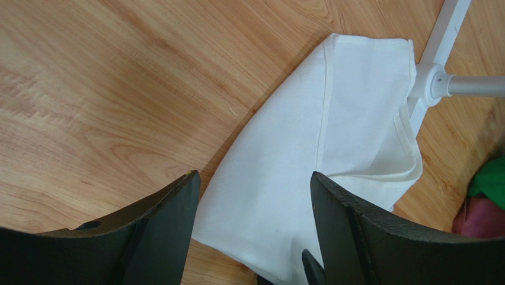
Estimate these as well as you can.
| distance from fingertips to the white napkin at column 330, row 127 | 17 cm |
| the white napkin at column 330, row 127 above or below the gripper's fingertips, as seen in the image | above |
